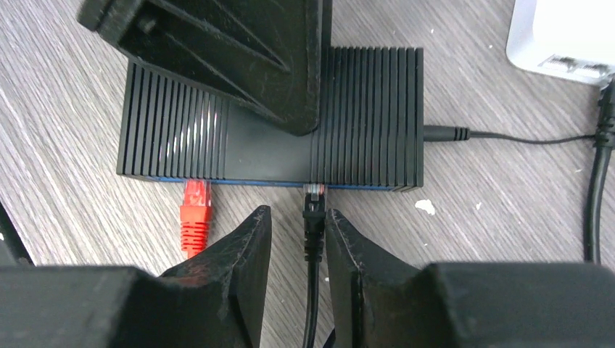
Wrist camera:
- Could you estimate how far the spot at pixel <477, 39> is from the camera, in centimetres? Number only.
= 17.1
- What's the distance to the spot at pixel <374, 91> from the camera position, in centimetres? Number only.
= 14.4
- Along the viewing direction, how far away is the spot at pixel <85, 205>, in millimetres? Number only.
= 168
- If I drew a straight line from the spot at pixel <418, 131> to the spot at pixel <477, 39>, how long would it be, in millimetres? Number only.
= 77
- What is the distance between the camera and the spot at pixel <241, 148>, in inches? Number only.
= 5.6
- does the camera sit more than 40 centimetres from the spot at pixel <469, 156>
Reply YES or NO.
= NO
